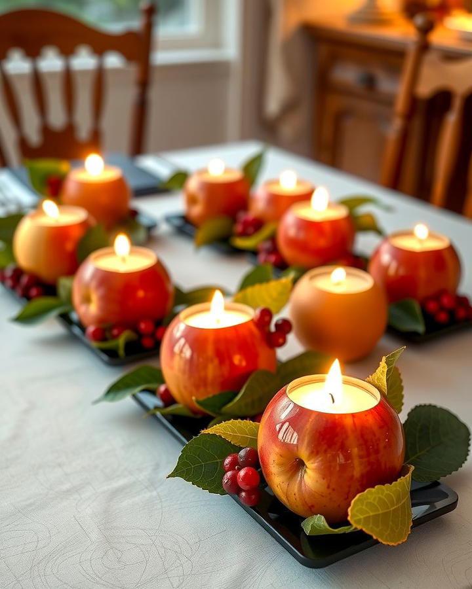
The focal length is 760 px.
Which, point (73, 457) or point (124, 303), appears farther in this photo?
point (124, 303)

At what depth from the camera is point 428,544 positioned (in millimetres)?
494

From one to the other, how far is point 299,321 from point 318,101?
6.58ft

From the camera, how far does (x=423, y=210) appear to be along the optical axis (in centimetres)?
117

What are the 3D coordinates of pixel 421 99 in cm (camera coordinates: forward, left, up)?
(221, -54, 57)

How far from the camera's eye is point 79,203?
0.99 meters

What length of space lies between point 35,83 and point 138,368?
1150 millimetres

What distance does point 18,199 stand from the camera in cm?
117

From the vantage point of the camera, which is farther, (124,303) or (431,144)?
(431,144)

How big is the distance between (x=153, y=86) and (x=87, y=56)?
235 mm

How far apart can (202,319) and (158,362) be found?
0.39 feet

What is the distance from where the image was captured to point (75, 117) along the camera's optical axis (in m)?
2.44

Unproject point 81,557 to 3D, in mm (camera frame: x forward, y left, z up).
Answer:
(482, 98, -167)

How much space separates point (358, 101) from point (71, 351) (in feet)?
6.21

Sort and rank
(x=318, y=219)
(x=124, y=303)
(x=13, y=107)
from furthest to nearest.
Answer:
(x=13, y=107), (x=318, y=219), (x=124, y=303)

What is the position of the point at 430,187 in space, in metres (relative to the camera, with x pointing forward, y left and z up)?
(2.33, -0.60, 0.33)

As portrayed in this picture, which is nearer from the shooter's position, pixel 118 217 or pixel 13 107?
pixel 118 217

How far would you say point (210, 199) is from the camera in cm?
102

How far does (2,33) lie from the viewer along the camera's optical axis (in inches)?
60.2

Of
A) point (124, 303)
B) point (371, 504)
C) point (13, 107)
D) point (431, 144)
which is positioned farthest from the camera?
point (431, 144)

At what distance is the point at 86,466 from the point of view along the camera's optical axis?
1.92 ft

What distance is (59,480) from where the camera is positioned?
567mm

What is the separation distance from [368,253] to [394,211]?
0.20m
